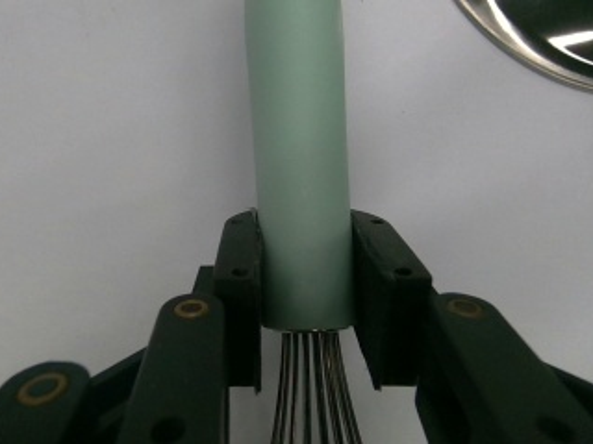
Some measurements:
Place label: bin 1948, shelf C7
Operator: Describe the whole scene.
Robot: Two black gripper jaws are closed around the pale green handle of a whisk, with its metal wires pointing toward the bottom of the photo. The background is a plain whitish surface. Part of a shiny, round-edged metal object shows in the top right corner.
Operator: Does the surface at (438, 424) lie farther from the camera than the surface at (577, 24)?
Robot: No
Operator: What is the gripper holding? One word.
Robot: Whisk
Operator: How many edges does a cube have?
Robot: A cube has 12 edges.
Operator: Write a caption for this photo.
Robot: A black gripper holds a whisk by its pale green handle above a white surface.
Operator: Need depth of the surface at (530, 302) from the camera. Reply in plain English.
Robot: 14.2 cm from the camera.
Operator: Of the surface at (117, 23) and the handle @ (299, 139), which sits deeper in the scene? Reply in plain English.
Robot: The surface at (117, 23), I'd say.
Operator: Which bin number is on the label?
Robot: The label gives bin 1948.
